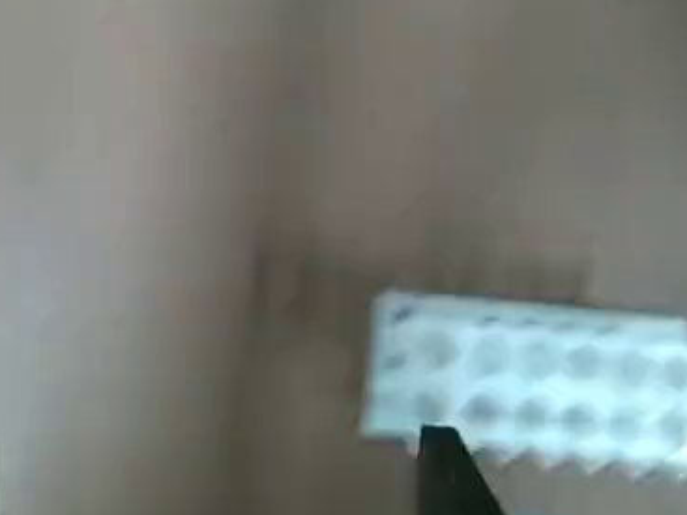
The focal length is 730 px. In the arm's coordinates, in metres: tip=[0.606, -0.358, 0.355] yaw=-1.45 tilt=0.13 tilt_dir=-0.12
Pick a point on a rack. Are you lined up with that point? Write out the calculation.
Rack: pixel (573, 386)
Spot straight below the gripper: (229, 273)
Offset right in the image: about 0.214 m
Offset up in the image: about -0.066 m
Image right, in the arm's axes = (cos(yaw), sin(yaw)) = (cos(-1.45), sin(-1.45)) = (0.121, -0.993)
Image up, in the arm's axes = (-sin(yaw), cos(yaw)) = (0.993, 0.121)
Move = offset right * image right + offset up * image up = 0.214 * (0.121, -0.993) + (-0.066) * (0.993, 0.121) = (-0.040, -0.220) m
Goal = tip + move = (0.606, -0.358) + (-0.040, -0.220) = (0.566, -0.578) m
Length of the move = sqrt((-0.040)^2 + (-0.220)^2) = 0.224 m
Lined up (within 0.02 m)? 0.224 >= 0.02, so no
